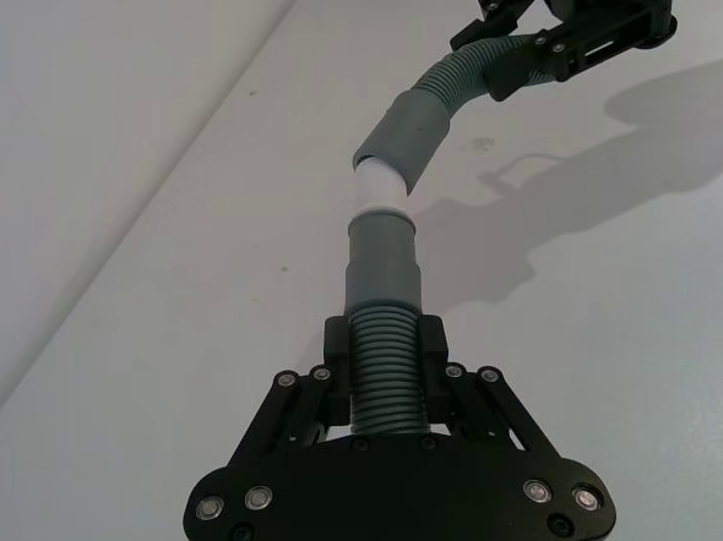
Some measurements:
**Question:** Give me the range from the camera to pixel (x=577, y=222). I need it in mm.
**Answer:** Its depth is about 306 mm.

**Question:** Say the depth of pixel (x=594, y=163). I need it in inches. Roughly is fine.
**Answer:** I'd say 13 in.

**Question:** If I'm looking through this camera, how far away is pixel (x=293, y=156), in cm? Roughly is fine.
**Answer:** Its depth is about 40 cm.

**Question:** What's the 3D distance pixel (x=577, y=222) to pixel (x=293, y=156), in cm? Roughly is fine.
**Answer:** Around 23 cm.

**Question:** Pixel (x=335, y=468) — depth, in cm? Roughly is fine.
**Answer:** I'd estimate 9 cm.

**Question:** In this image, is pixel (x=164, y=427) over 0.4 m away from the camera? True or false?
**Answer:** False

